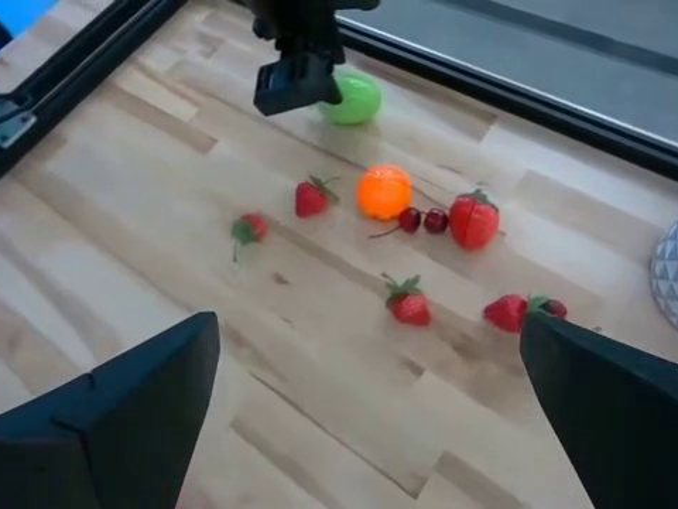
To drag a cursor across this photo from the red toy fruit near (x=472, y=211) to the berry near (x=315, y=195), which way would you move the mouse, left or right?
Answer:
left
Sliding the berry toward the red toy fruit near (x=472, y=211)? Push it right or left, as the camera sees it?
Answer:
right
